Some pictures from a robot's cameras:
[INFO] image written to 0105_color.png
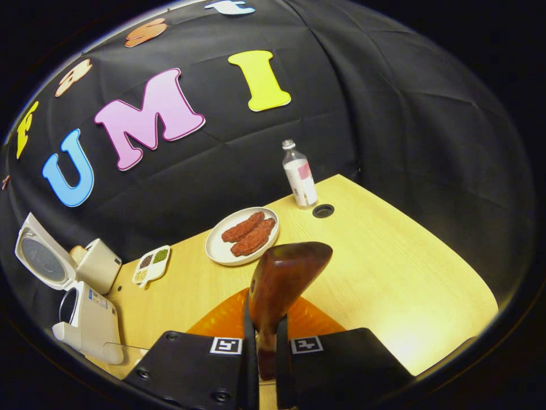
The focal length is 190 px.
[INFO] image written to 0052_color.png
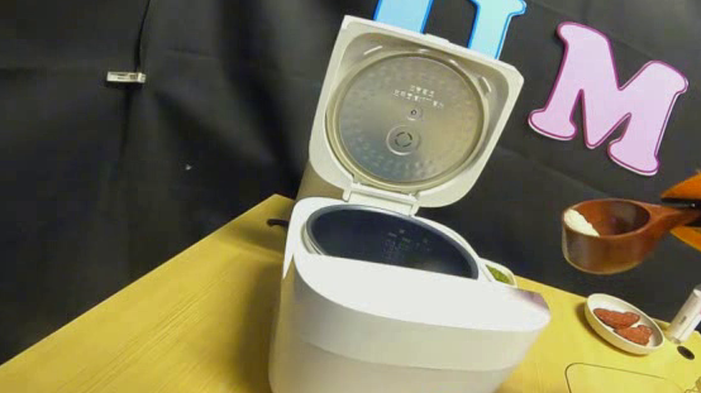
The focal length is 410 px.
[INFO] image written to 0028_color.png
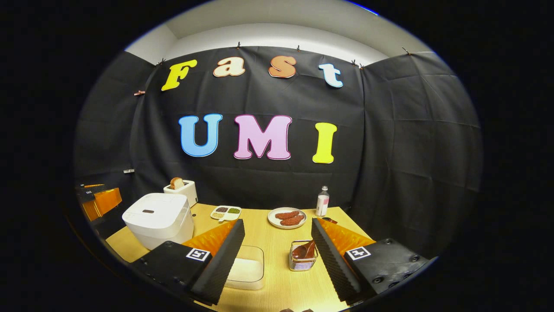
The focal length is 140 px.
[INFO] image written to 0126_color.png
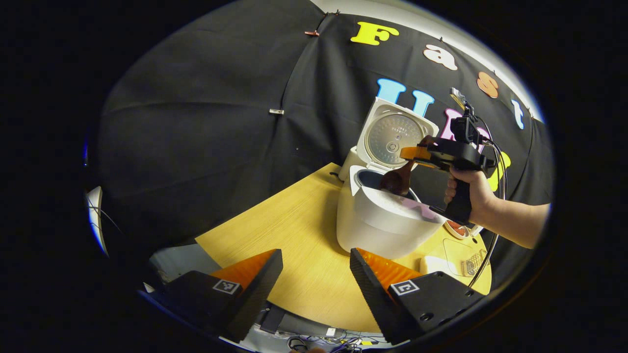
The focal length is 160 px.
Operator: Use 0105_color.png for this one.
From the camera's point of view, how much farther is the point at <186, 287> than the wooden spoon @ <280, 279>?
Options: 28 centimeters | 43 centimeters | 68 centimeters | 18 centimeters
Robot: 28 centimeters
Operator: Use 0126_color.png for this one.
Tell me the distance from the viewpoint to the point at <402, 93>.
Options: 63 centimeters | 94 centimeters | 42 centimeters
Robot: 63 centimeters
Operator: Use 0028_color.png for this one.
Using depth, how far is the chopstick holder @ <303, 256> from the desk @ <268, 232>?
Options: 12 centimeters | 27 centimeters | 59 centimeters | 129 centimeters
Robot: 27 centimeters
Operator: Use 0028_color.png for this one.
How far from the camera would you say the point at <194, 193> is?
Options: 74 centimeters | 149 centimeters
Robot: 74 centimeters
